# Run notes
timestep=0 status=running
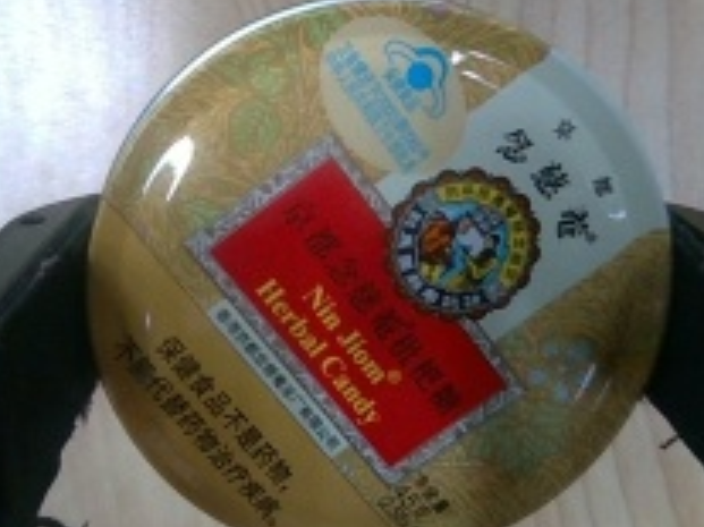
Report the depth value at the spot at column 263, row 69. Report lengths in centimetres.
It's 7.7 centimetres away.
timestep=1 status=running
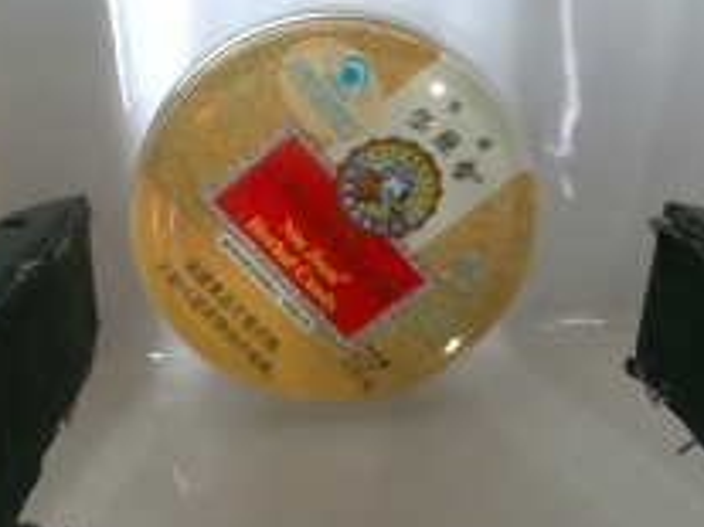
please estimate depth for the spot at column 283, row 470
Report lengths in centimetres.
Its depth is about 18.4 centimetres.
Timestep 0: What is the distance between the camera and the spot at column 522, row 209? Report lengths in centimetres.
Its depth is about 8.3 centimetres.
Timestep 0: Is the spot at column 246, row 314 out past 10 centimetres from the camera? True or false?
false
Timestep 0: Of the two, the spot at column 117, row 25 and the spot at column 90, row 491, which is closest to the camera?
The spot at column 117, row 25.
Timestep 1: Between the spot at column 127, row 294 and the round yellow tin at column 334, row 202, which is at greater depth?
The spot at column 127, row 294 is deeper.
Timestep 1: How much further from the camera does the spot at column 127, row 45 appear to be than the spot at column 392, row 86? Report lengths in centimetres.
Around 2.3 centimetres, I think.
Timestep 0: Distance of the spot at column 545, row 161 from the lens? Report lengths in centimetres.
About 8.2 centimetres.
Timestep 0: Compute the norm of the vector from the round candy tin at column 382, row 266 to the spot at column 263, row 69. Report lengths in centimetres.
Best guess: 2.5 centimetres.
